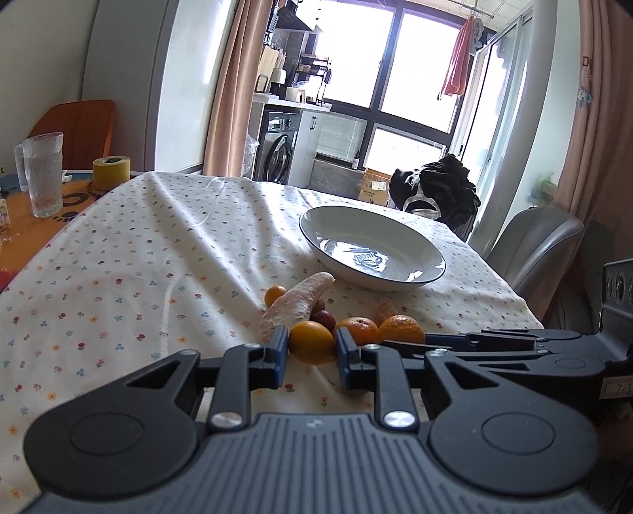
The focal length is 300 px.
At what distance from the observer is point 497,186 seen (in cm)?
117.4

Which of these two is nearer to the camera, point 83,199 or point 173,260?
point 173,260

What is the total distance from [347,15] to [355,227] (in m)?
2.954

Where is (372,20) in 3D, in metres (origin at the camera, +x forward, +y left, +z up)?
(2.111, -0.585, 2.398)

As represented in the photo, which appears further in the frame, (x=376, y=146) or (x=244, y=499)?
(x=376, y=146)

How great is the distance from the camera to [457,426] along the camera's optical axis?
52 mm

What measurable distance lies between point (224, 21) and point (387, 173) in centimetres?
223.0

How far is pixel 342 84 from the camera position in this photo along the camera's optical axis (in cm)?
255.3

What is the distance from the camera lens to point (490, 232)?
1256 mm

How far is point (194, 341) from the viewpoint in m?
0.221

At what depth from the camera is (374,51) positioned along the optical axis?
228.2 centimetres

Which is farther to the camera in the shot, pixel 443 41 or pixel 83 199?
pixel 443 41

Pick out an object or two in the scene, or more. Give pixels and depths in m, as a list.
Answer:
- yellow tape roll (111,169): 0.427 m
- grey chair (534,240): 0.979 m
- small orange fruit (311,347): 0.135 m

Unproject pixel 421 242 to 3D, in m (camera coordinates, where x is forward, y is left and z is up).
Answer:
(0.429, -0.167, 0.033)

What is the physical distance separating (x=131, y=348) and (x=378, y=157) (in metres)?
2.952

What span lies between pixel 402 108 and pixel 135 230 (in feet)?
9.193

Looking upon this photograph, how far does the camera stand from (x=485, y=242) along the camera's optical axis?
1286 mm

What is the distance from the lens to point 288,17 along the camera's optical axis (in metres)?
1.534
